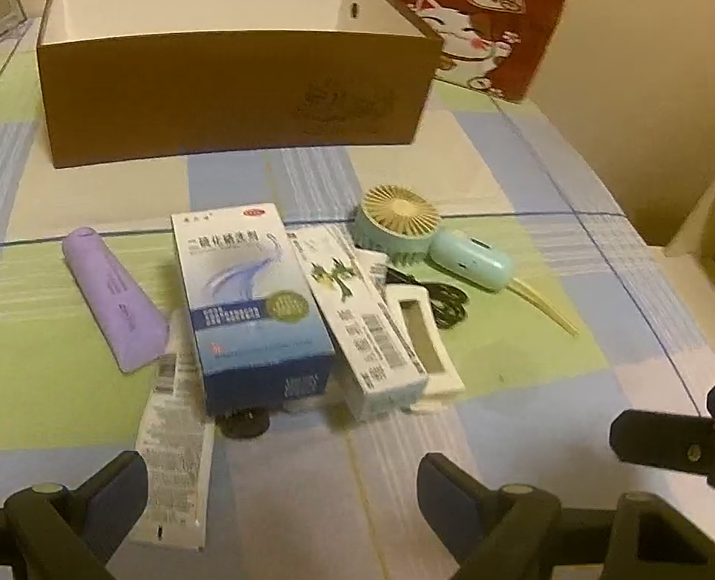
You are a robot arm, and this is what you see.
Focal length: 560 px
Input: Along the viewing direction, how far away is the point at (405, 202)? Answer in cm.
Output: 43.9 centimeters
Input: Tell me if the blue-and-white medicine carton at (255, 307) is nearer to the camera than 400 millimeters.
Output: Yes
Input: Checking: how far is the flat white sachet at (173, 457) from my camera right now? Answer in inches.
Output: 11.0 inches
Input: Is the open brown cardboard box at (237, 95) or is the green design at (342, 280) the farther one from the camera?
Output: The open brown cardboard box
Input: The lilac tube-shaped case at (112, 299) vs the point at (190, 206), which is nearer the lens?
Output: The lilac tube-shaped case at (112, 299)
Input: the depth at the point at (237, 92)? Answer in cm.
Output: 44.0 centimeters
